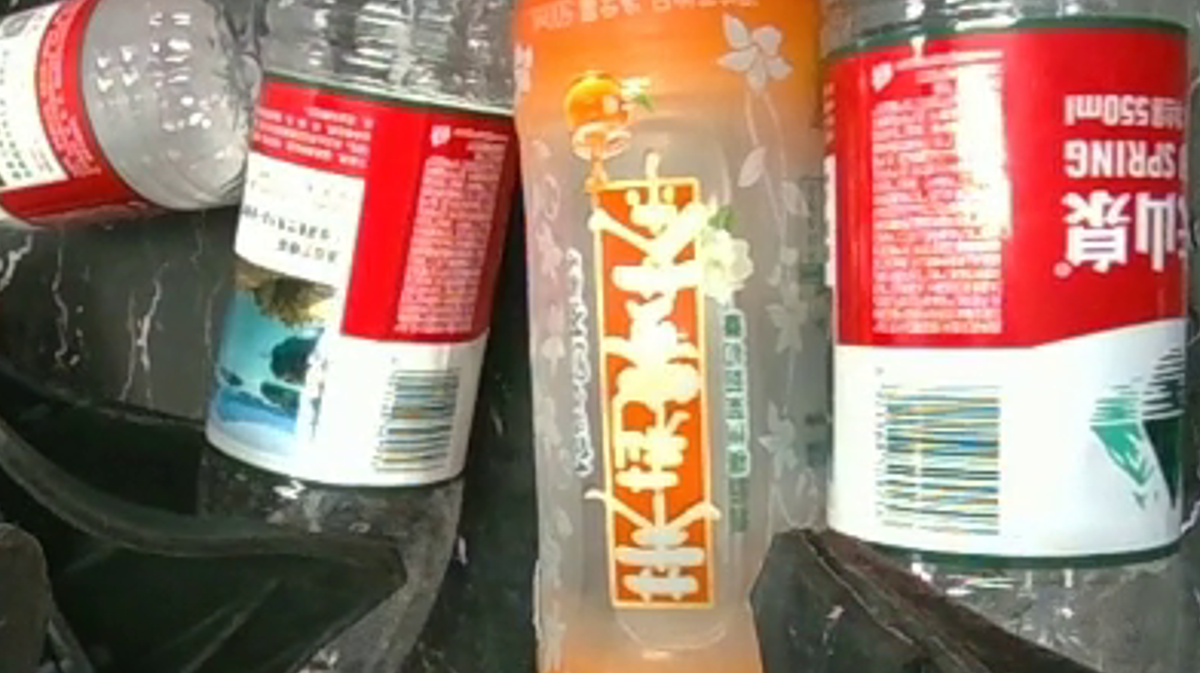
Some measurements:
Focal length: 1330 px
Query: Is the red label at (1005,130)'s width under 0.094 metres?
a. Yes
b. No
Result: a
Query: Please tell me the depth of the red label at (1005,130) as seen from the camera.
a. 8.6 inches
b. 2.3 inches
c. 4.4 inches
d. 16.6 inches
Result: a
